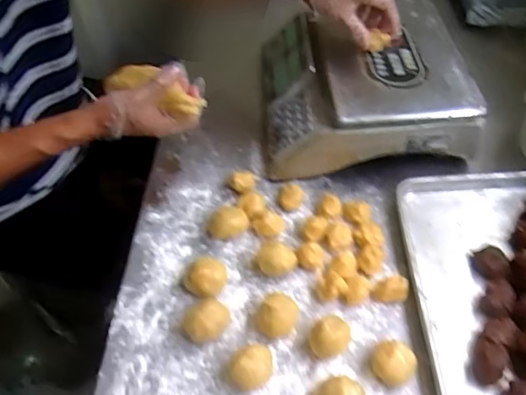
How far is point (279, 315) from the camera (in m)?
0.589
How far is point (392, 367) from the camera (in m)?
0.569
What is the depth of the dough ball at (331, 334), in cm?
59.7
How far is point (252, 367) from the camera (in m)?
0.547
